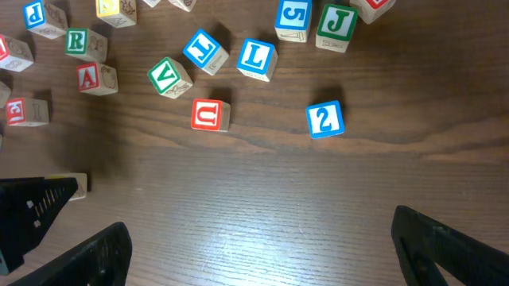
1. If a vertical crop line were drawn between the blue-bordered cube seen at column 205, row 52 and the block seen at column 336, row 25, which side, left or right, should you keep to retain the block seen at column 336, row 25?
right
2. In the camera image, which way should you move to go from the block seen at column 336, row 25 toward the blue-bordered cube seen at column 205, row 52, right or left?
left
